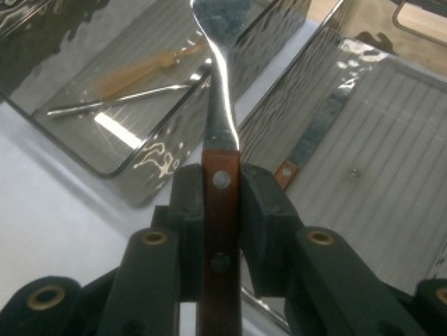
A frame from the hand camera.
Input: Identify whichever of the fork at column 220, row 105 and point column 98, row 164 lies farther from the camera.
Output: point column 98, row 164
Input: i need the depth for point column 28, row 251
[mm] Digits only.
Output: 225
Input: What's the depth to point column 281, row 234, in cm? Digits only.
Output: 7
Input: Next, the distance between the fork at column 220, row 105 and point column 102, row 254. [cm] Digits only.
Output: 18
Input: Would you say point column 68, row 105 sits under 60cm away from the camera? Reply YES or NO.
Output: YES
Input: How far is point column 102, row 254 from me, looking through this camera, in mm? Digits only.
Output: 226
